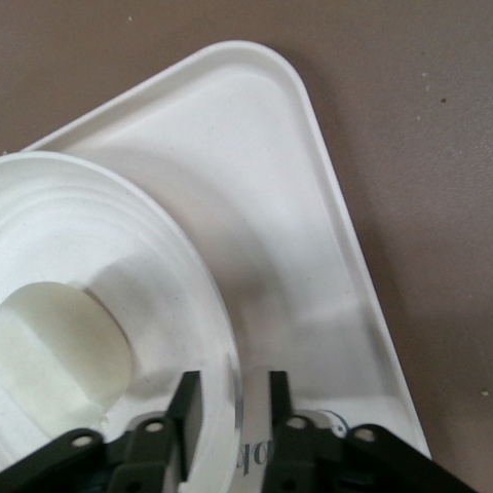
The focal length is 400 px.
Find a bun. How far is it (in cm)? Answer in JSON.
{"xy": [53, 354], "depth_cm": 15.2}
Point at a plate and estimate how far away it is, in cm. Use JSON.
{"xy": [64, 205], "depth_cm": 18.2}
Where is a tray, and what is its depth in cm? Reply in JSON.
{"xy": [258, 154], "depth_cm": 16.6}
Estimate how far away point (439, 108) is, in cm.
14.6
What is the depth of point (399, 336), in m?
0.157
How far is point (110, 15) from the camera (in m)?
0.187
